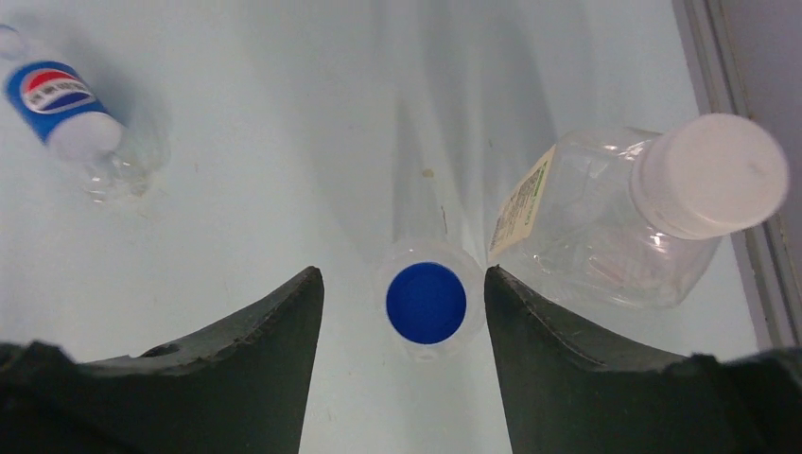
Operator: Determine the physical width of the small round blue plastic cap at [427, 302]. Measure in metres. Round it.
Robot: About 0.03 metres.
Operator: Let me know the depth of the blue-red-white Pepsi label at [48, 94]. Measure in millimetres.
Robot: It's roughly 349 millimetres from the lens.
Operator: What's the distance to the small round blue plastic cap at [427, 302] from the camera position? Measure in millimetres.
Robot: The camera is 144 millimetres from the small round blue plastic cap at [427, 302].
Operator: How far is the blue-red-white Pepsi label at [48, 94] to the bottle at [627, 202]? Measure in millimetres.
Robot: Best guess: 452 millimetres.
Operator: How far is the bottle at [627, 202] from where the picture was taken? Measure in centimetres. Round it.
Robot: Somewhere near 16 centimetres.
